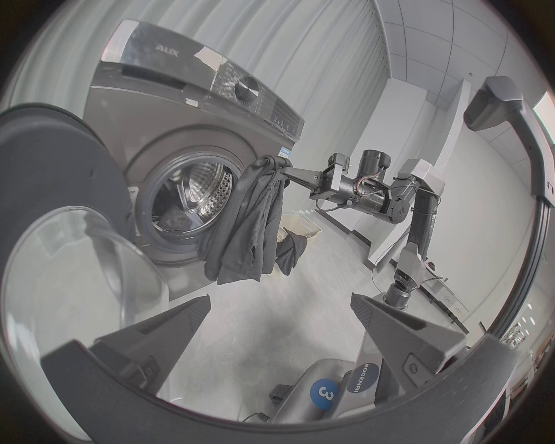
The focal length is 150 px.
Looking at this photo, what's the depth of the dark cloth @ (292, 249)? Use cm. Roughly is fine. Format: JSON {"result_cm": 77}
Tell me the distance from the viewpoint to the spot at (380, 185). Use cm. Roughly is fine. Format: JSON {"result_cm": 26}
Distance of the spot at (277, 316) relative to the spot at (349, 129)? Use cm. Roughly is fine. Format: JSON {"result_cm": 223}
